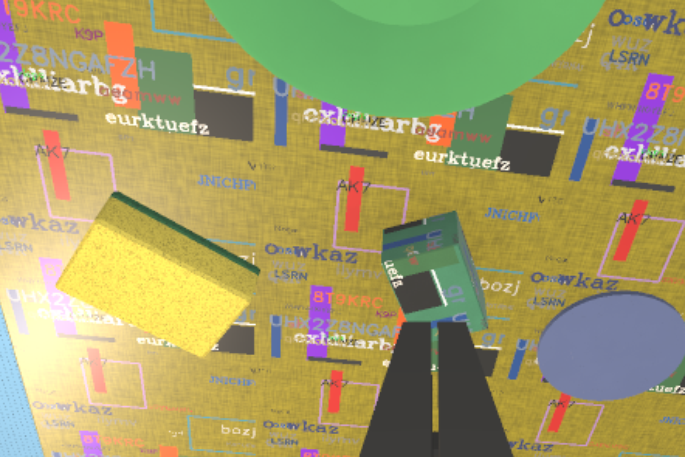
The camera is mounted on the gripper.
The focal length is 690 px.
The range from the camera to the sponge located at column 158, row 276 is 40.3 centimeters.
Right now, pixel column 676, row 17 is 31.3 centimeters from the gripper tips.
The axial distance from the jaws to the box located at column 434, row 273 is 24.6 centimeters.
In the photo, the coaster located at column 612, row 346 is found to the right of the gripper.
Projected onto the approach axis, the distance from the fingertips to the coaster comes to 27.9 centimeters.
